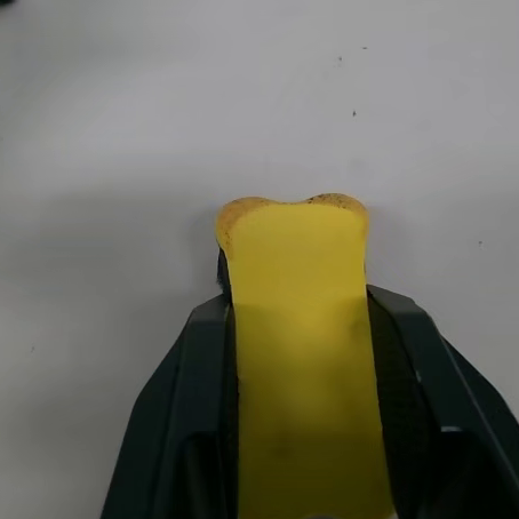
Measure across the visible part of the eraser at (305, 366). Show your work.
True size ≈ 6.1 cm
Edge pixels: (293, 202), (316, 515)
Apparent size = √((316 - 293)² + (515 - 202)²) = 314 px
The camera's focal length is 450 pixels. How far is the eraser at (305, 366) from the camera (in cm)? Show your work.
Distance = focal length · true size / apparent size = 450 · 6.1 / 314 = 8.7 cm
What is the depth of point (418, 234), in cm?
11.7
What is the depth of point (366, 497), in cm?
7.8
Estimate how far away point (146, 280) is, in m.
0.11
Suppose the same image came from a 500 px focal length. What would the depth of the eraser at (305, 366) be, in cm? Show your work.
Distance = focal length · true size / apparent size = 500 · 6.1 / 314 = 9.7 cm
